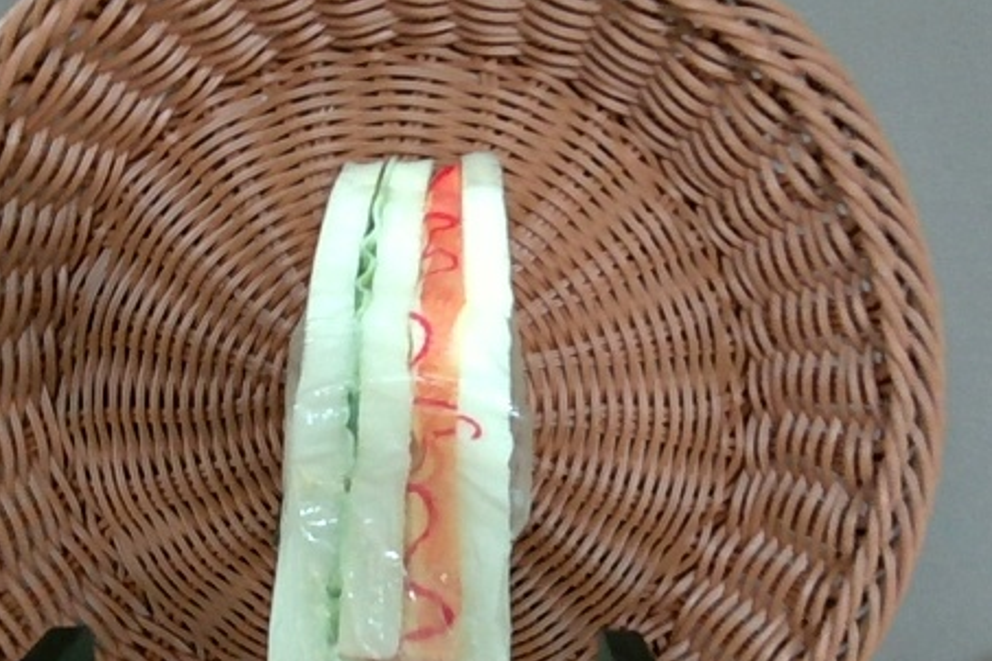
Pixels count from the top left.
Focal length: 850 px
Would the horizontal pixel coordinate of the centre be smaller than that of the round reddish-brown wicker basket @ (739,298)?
Yes.
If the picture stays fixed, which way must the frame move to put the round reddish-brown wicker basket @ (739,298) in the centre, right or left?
Right.
